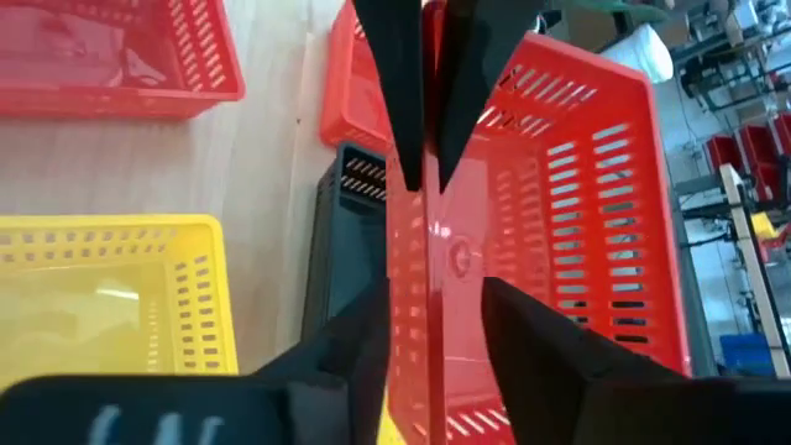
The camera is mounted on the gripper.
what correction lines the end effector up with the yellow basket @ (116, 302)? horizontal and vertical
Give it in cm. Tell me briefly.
The offset is 16.1 cm left and 5.9 cm down.

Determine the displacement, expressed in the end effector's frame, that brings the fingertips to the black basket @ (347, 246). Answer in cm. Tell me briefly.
Shift 4.9 cm left, 7.4 cm down and 20.1 cm forward.

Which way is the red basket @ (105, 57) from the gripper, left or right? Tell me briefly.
Left, as far as I can tell.

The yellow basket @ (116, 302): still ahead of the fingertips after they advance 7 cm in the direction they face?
yes

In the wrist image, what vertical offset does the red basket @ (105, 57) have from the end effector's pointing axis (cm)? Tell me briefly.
Looks like 6.7 cm up.

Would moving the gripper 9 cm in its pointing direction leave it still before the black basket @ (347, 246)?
yes

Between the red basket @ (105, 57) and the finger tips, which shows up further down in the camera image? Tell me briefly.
The finger tips are further down in the camera image.

